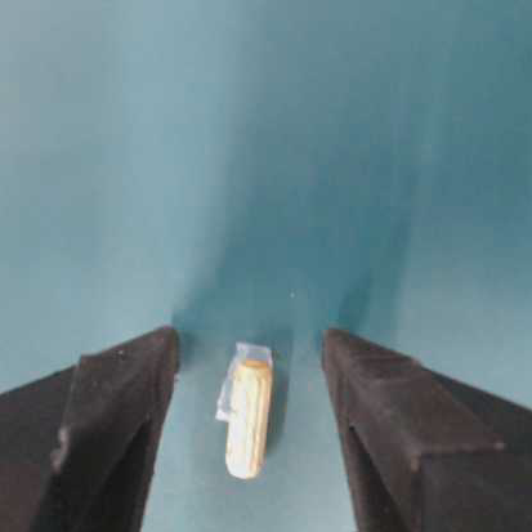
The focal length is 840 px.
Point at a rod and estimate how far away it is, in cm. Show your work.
Position in the image: (249, 419)
Endpoints: (235, 477), (253, 343)
Span in pixels = √((253 - 235)² + (477 - 343)²) = 135 px
Physical span ≈ 3.0 cm
Distance = focal length · physical span / span in pixels = 840 · 3.0 / 135 = 18.7 cm
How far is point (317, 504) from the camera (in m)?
0.193
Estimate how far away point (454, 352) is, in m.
0.181
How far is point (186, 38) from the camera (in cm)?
16.7
